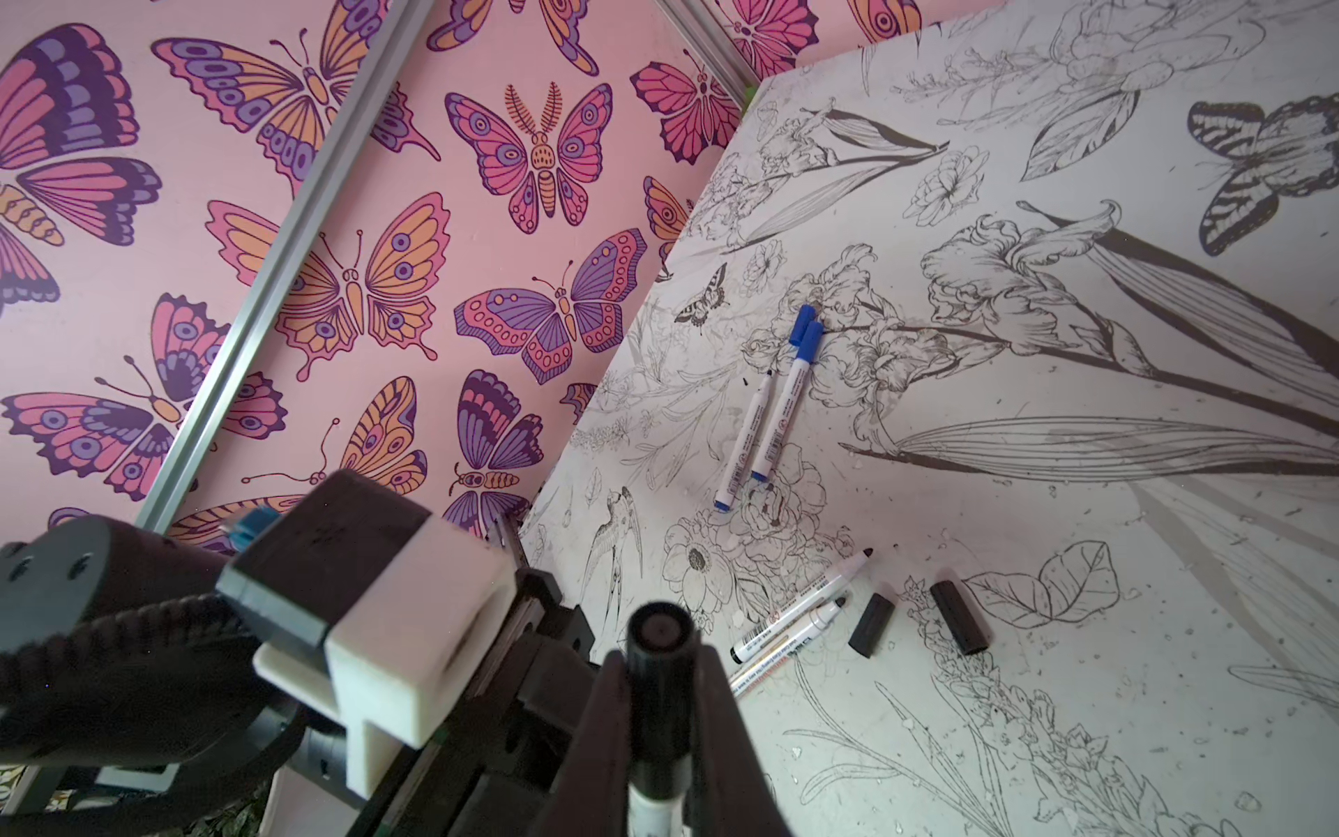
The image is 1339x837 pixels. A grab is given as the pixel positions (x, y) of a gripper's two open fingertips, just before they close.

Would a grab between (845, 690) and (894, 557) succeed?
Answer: Yes

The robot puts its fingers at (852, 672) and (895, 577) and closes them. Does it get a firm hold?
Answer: Yes

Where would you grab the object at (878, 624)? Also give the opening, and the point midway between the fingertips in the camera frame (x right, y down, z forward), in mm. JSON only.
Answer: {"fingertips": [[858, 614], [894, 641]], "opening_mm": 25, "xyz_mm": [135, 126, 289]}

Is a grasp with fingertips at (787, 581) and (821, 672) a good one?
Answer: Yes

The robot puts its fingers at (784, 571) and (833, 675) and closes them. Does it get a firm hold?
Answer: Yes

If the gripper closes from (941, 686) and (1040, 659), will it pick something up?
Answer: No

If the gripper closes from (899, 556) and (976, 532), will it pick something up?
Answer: No

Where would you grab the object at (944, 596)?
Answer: [[928, 624], [997, 605]]

